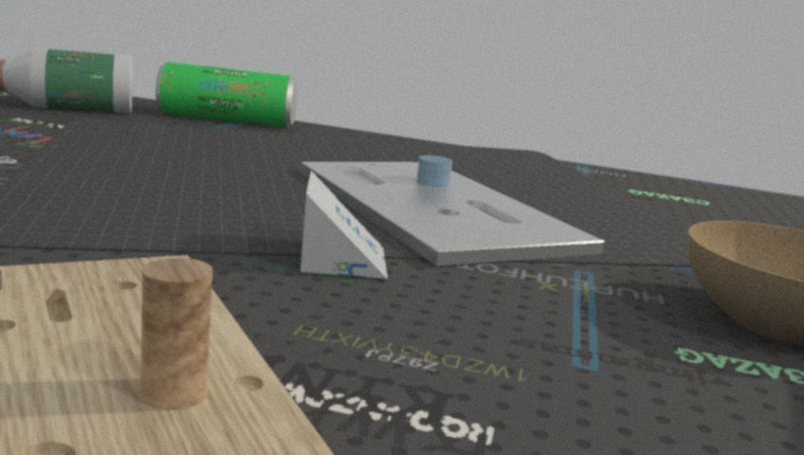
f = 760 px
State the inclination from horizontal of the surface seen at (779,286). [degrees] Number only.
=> 83
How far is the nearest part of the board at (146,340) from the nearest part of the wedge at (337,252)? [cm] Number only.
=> 5
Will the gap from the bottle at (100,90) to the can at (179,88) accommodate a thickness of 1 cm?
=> yes
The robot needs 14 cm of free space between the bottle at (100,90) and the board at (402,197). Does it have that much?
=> yes
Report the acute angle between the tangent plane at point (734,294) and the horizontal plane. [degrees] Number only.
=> 60
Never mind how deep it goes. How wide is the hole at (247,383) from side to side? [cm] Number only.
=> 1
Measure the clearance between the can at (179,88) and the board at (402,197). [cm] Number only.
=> 17
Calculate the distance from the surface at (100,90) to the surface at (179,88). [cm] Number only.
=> 7
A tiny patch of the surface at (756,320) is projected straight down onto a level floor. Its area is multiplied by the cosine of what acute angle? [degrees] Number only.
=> 42
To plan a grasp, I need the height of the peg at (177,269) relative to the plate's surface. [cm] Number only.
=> 4
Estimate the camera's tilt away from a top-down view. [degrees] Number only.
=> 74
